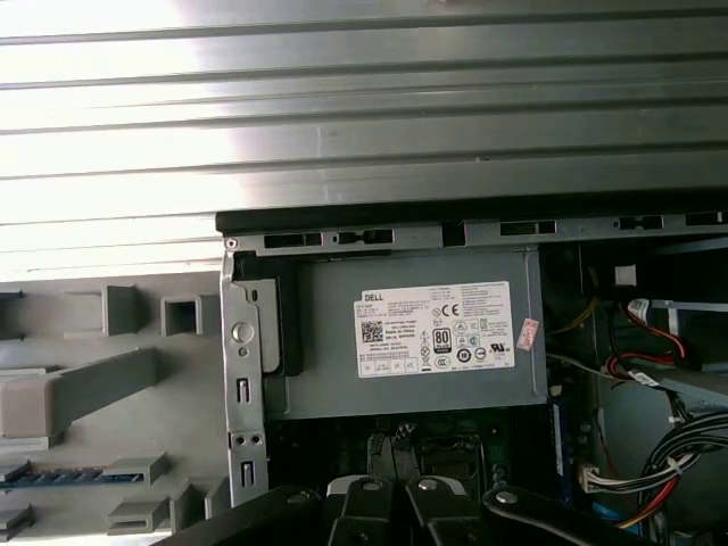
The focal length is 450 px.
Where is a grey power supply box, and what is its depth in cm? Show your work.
Position in the image: (410, 341)
Edge pixels: (300, 338), (542, 323)
Span in pixels = sqrt((542 - 300)**2 + (338 - 323)**2) = 242 px
Actual span ~ 11.9 cm
Distance = focal length * actual span / span in pixels = 450 * 11.9 / 242 = 22.1 cm
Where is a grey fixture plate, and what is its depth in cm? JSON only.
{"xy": [68, 393], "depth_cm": 24.6}
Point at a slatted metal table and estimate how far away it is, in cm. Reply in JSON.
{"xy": [365, 113], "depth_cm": 38.3}
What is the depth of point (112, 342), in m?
0.367
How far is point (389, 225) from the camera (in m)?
0.212
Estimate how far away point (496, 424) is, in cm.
36.1
